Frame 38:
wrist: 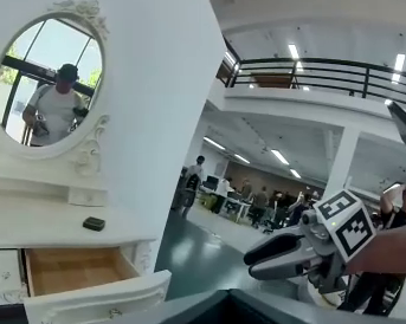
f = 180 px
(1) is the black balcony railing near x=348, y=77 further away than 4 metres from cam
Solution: No.
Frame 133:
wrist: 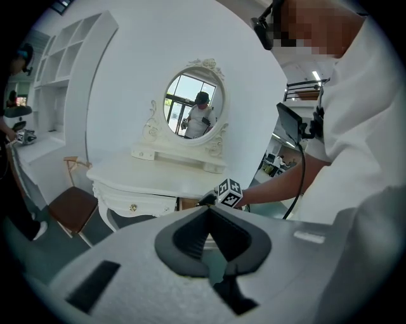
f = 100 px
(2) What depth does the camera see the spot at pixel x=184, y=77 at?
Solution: 0.59 metres.
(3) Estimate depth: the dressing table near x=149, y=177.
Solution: 0.47 metres.
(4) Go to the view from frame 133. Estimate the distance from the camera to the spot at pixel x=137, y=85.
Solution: 0.51 metres.
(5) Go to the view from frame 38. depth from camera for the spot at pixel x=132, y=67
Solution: 0.90 metres.
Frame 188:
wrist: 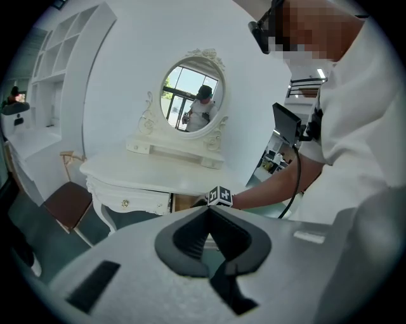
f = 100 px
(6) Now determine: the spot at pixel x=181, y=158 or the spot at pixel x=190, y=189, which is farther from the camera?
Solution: The spot at pixel x=181, y=158.
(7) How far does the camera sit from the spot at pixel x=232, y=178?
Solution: 0.73 metres.
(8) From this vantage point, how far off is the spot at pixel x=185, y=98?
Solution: 0.63 metres.
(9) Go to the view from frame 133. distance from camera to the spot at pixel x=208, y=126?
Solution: 0.78 metres.
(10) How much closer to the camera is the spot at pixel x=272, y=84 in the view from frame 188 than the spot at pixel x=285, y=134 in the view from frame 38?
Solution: 3.21 metres.
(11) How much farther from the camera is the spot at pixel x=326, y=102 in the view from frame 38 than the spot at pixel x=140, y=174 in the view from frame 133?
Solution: 1.87 metres.
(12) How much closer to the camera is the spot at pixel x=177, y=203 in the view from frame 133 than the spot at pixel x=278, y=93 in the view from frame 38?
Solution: 2.39 metres.
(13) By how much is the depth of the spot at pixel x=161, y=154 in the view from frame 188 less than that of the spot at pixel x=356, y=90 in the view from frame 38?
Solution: 1.50 metres.
